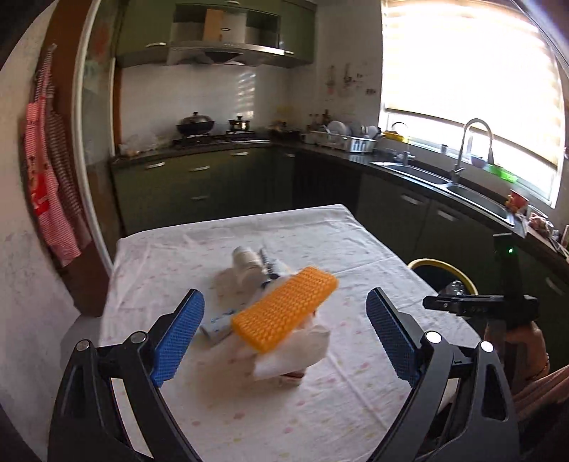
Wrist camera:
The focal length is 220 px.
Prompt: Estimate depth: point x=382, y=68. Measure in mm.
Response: 1165 millimetres.

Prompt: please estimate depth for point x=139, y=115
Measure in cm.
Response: 137.0 centimetres.

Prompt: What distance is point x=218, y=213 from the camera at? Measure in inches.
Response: 65.4 inches.

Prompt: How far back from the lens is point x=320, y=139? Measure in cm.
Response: 156.0 centimetres.

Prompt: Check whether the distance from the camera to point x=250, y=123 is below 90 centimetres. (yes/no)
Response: No.

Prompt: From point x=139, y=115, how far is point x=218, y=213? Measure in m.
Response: 1.148 metres.

